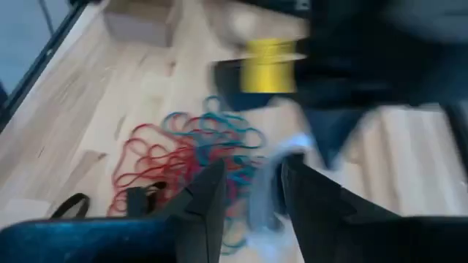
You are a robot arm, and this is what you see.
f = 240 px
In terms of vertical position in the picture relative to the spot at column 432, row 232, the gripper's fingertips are further up.
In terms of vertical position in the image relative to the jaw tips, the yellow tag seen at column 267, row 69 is further up.
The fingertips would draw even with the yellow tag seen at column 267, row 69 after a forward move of 3.6 centimeters.
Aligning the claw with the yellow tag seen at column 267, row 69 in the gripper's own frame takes 0.8 centimeters to the right and 4.1 centimeters up.
